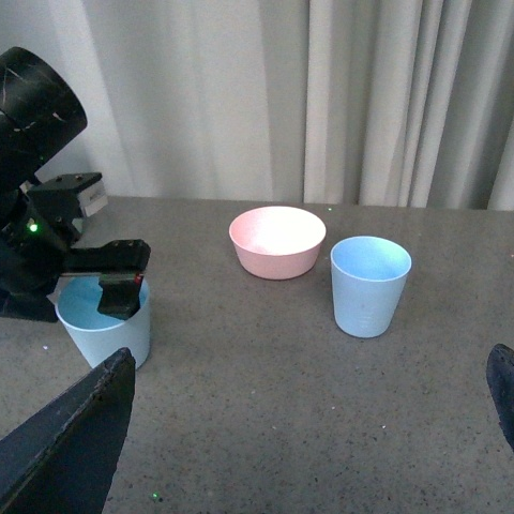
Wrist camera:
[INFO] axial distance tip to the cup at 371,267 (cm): 32
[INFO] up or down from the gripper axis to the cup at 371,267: down
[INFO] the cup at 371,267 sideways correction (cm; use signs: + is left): -9
